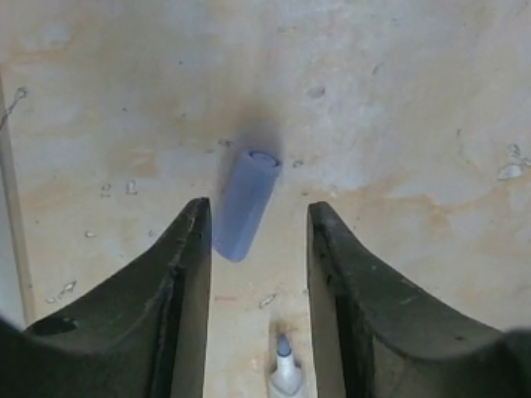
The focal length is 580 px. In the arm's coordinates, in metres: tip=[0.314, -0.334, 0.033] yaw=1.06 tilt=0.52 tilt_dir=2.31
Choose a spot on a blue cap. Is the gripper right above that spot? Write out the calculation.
Blue cap: at (255, 172)
Going straight down, the gripper lands at: (255, 199)
Offset right in the picture ~ 0.001 m
Offset up in the picture ~ 0.007 m
Picture right, in the arm's axes = (cos(yaw), sin(yaw)) = (cos(1.06), sin(1.06)) = (0.489, 0.872)
Picture up, in the arm's axes = (-sin(yaw), cos(yaw)) = (-0.872, 0.489)
Move = offset right * picture right + offset up * picture up = 0.001 * (0.489, 0.872) + 0.007 * (-0.872, 0.489) = (-0.006, 0.004) m
Target = tip + move = (0.314, -0.334) + (-0.006, 0.004) = (0.308, -0.330) m
Distance to move = sqrt((-0.006)**2 + 0.004**2) = 0.007 m
Lined up (within 0.02 m)? 0.007 < 0.02, so yes
